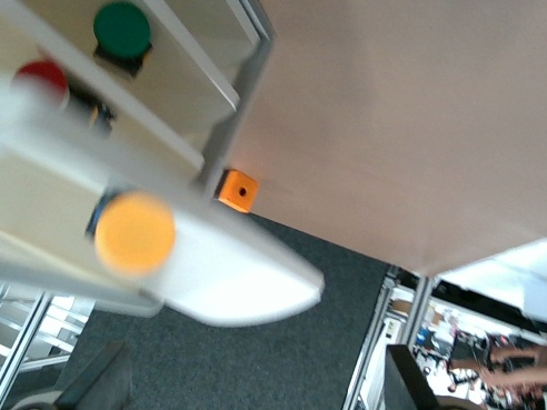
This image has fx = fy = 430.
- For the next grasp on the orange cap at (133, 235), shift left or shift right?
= left
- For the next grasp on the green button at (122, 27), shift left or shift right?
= left
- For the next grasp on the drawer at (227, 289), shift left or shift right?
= left
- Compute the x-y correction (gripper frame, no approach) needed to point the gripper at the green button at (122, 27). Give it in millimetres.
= left by 106, then up by 177
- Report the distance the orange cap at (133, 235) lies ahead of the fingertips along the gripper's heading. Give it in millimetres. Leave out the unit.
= 52
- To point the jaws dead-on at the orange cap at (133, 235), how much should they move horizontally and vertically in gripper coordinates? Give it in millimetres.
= left by 64, then up by 43
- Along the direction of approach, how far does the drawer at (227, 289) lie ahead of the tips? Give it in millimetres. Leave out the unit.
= 137
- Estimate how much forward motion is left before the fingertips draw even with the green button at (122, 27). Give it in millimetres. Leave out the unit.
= 160
